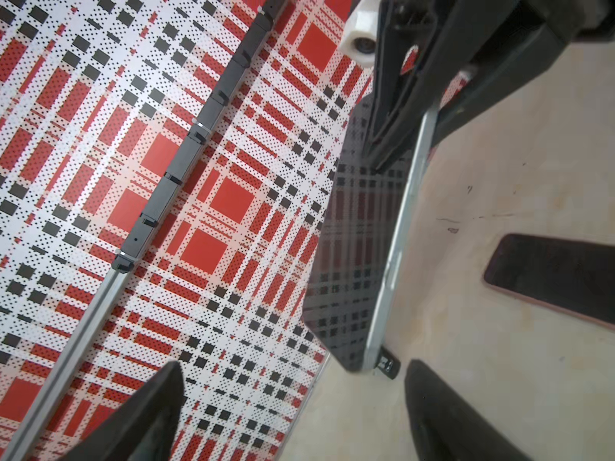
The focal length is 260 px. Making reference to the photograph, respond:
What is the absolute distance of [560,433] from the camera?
0.787 ft

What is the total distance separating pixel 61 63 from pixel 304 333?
68.0 centimetres

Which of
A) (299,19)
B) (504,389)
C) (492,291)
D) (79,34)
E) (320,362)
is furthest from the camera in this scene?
(320,362)

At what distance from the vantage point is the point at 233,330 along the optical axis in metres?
0.564

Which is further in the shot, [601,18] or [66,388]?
[66,388]

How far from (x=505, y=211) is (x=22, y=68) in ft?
2.586

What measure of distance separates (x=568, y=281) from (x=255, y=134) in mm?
516

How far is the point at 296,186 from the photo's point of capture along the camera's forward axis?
58.6 cm

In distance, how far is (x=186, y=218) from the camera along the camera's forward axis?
0.509m

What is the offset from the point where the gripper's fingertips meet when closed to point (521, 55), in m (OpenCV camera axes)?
(0.090, -0.115, 0.012)

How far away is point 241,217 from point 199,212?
86 millimetres

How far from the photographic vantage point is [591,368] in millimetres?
243

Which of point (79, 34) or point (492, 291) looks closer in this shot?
point (492, 291)

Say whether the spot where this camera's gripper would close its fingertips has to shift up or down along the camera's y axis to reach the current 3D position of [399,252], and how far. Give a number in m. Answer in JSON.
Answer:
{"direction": "up", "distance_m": 0.041}

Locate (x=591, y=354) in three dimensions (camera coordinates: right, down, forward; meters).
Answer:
(0.255, 0.104, 0.248)

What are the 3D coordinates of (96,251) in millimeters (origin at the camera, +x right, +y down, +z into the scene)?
(-389, 35, 457)

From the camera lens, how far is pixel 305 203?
0.598m

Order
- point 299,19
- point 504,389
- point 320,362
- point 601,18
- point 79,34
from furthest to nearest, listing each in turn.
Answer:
point 320,362
point 299,19
point 79,34
point 504,389
point 601,18

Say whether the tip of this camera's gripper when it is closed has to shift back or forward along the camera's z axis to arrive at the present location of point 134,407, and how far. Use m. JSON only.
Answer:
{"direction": "back", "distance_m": 0.022}

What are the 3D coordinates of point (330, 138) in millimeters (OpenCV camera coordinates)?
(53, -199, 604)

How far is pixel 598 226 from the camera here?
28.8 centimetres

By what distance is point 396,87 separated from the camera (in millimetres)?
140

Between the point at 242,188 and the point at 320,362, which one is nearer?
the point at 242,188

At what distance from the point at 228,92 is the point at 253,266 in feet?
1.088

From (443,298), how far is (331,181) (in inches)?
12.91

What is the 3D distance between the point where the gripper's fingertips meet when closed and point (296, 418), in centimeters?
59.5

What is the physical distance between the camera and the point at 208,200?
0.520m
